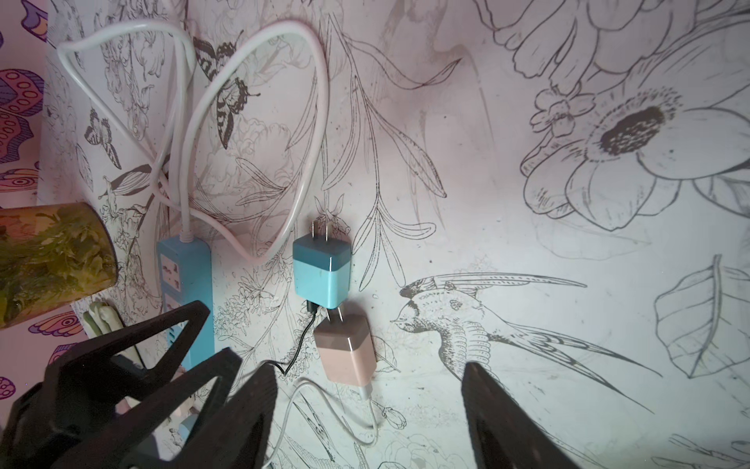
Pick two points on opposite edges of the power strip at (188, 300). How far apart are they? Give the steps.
Actual size ≈ 5.8 cm
Edges: (163, 303), (212, 298)
Size in the image = √((212 − 163)² + (303 − 298)²) = 49 px
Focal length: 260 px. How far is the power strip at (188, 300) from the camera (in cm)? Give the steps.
Distance = focal length × actual size / size in the image = 260 × 5.8 / 49 = 30.8 cm
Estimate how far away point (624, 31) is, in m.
0.115
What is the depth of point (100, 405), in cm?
17.2
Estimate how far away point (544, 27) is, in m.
0.127
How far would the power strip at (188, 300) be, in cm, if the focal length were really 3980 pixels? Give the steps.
Distance = focal length × actual size / size in the image = 3980 × 5.8 / 49 = 471.1 cm
